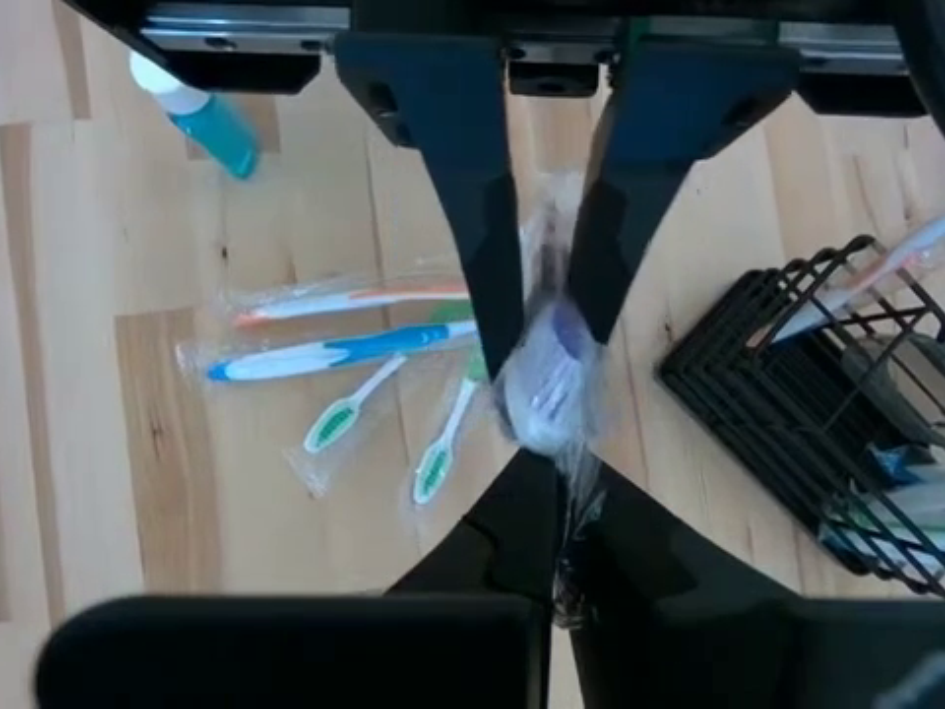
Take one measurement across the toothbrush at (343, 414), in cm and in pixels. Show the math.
True size ~ 6.6 cm
Endpoints: (307, 451), (403, 354)
Size in pixels = sqrt((403 - 307)**2 + (451 - 354)**2) = 136 px
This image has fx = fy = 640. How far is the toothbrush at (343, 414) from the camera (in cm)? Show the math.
Distance = focal length * true size / size in pixels = 640 * 6.6 / 136 = 31.1 cm
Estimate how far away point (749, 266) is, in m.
0.351
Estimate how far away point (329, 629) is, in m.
0.035
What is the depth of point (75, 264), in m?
0.311
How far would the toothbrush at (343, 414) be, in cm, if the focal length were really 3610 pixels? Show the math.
Distance = focal length * true size / size in pixels = 3610 * 6.6 / 136 = 175.2 cm
